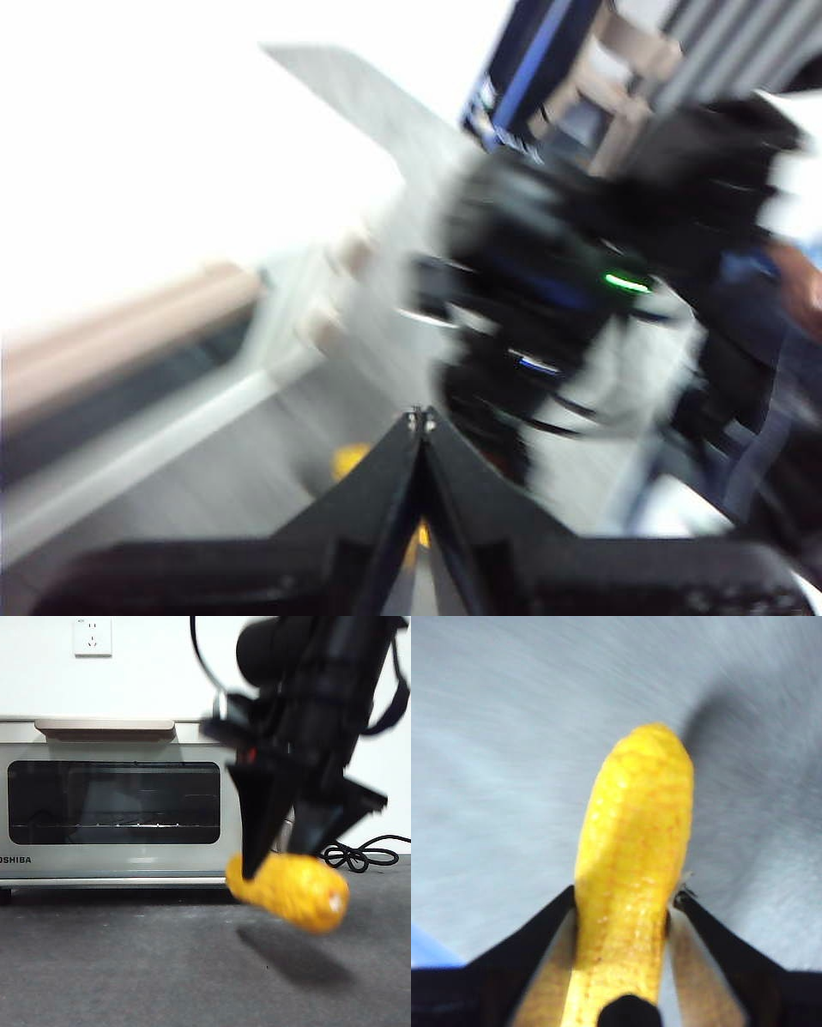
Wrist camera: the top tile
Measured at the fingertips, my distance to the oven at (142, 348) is 151 millimeters.
